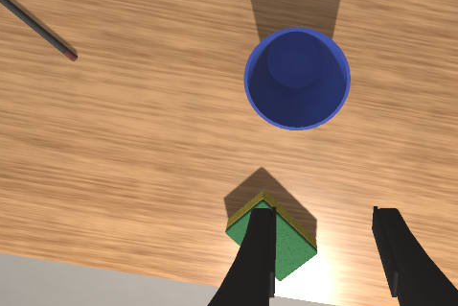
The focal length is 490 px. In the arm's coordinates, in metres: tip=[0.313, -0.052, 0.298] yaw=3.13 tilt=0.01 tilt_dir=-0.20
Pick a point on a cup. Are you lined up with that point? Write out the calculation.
Cup: pixel (297, 79)
Going straight down, the gripper lands at: (301, 31)
Offset right in the picture ≈ -0.002 m
Offset up in the picture ≈ -0.059 m
Picture right, in the arm's axes = (cos(yaw), sin(yaw)) = (cos(3.13), sin(3.13)) = (-1.000, 0.012)
Picture up, in the arm's axes = (-sin(yaw), cos(yaw)) = (-0.012, -1.000)
Move = offset right · picture right + offset up · picture up = -0.002 · (-1.000, 0.012) + (-0.059) · (-0.012, -1.000) = (0.003, 0.059) m
Target = tip + move = (0.313, -0.052) + (0.003, 0.059) = (0.316, 0.007) m
Distance to move = √(0.003² + 0.059²) = 0.059 m
Lined up (within 0.02 m)? 0.059 ≥ 0.02, so no
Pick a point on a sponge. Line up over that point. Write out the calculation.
Sponge: pixel (288, 235)
Going straight down, the gripper lands at: (301, 31)
Offset right in the picture ≈ -0.010 m
Offset up in the picture ≈ -0.228 m
Picture right, in the arm's axes = (cos(yaw), sin(yaw)) = (cos(3.13), sin(3.13)) = (-1.000, 0.012)
Picture up, in the arm's axes = (-sin(yaw), cos(yaw)) = (-0.012, -1.000)
Move = offset right · picture right + offset up · picture up = -0.010 · (-1.000, 0.012) + (-0.228) · (-0.012, -1.000) = (0.013, 0.228) m
Target = tip + move = (0.313, -0.052) + (0.013, 0.228) = (0.326, 0.176) m
Distance to move = √(0.013² + 0.228²) = 0.228 m
Already lined up (within 0.02 m)? 0.228 ≥ 0.02, so no
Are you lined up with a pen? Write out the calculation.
Pen: pixel (29, 20)
Going straight down, the gripper lands at: (301, 31)
Offset right in the picture ≈ -0.261 m
Offset up in the picture ≈ 0.000 m
Picture right, in the arm's axes = (cos(yaw), sin(yaw)) = (cos(3.13), sin(3.13)) = (-1.000, 0.012)
Picture up, in the arm's axes = (-sin(yaw), cos(yaw)) = (-0.012, -1.000)
Move = offset right · picture right + offset up · picture up = -0.261 · (-1.000, 0.012) + 0.000 · (-0.012, -1.000) = (0.261, -0.003) m
Target = tip + move = (0.313, -0.052) + (0.261, -0.003) = (0.574, -0.055) m
Distance to move = √(0.261² + (-0.003)²) = 0.261 m
Lined up (within 0.02 m)? 0.261 ≥ 0.02, so no
